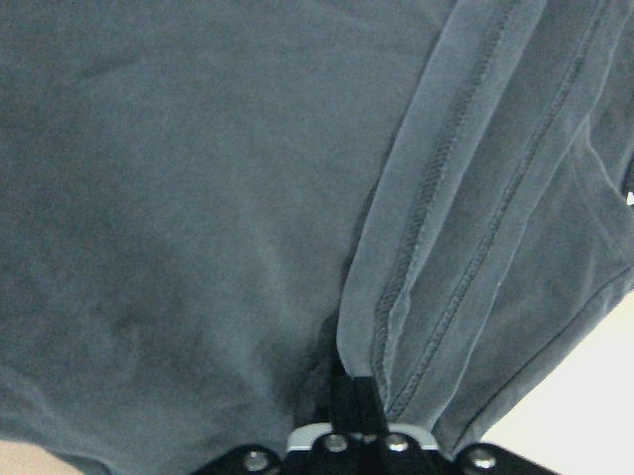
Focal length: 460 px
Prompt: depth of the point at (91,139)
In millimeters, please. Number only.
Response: 146

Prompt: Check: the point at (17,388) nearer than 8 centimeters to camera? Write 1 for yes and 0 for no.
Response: 0

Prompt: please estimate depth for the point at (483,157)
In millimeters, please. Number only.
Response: 202

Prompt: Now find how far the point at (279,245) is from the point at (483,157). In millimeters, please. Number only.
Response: 100

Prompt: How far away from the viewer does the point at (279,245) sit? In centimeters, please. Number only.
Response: 17.3

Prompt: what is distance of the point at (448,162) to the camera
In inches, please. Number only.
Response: 7.4

